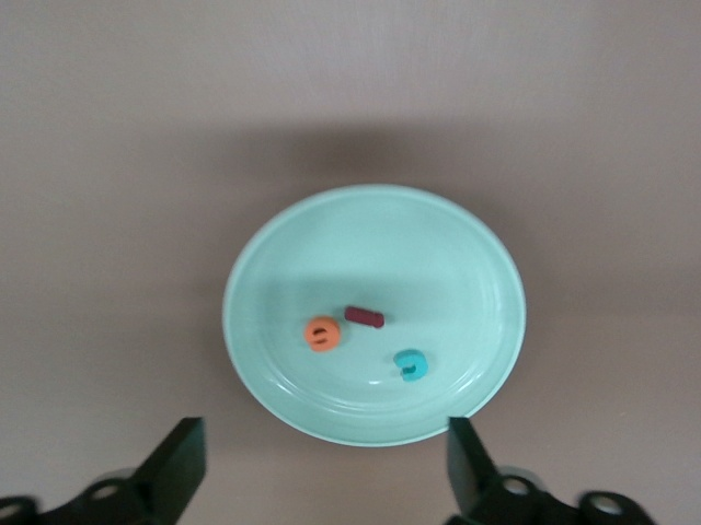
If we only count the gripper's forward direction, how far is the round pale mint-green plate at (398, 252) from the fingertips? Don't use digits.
One hundred twenty-three millimetres.
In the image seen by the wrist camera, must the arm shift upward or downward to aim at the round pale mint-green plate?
Up.
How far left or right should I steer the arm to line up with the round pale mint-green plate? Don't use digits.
Thirty-nine millimetres to the right.
